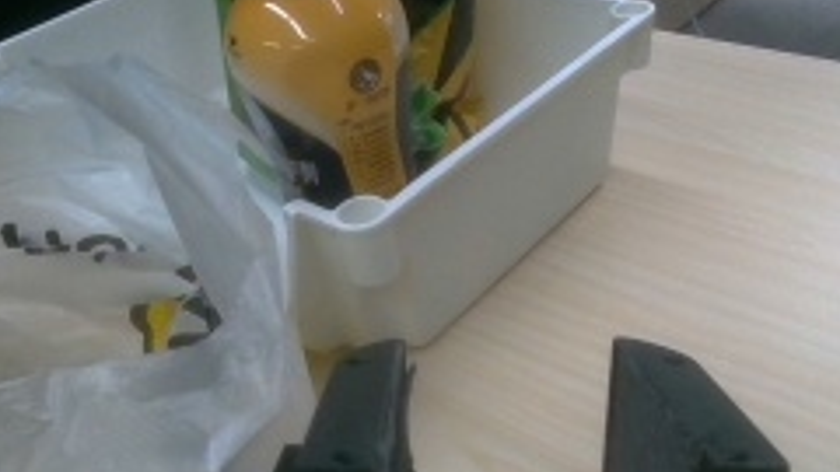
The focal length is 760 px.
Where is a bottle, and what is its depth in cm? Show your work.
Position in the image: (313, 26)
Edge pixels: (233, 69), (408, 64)
Size in the image = sqrt((408 - 233)^2 + (69 - 64)^2) = 175 px
Physical size: about 5.6 cm
Depth = focal length * physical size / size in the image = 760 * 5.6 / 175 = 24.3 cm
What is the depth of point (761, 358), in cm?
28.7
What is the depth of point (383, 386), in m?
0.093
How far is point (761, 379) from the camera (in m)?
0.280
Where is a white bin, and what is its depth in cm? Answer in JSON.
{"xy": [400, 256], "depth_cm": 26.1}
